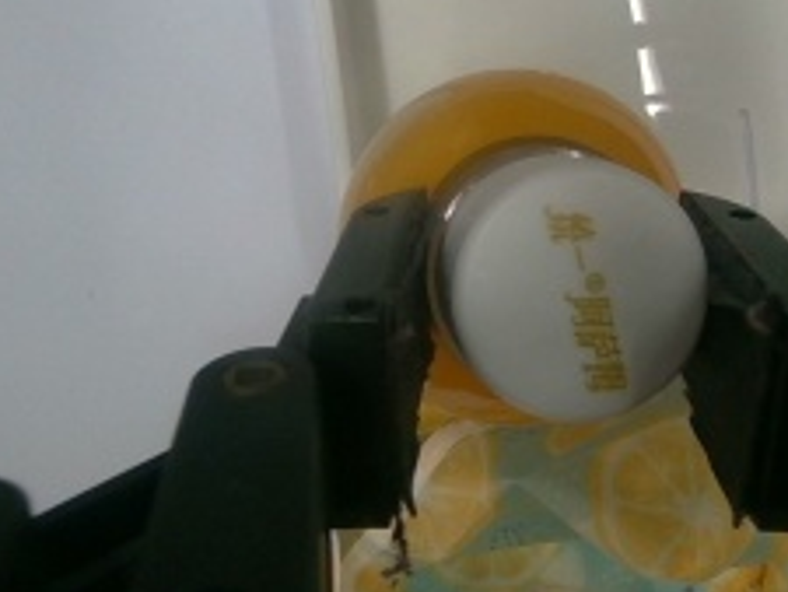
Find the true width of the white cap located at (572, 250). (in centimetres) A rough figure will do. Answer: Maybe 3 cm.
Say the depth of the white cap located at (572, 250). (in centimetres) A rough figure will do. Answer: Close to 9 cm.
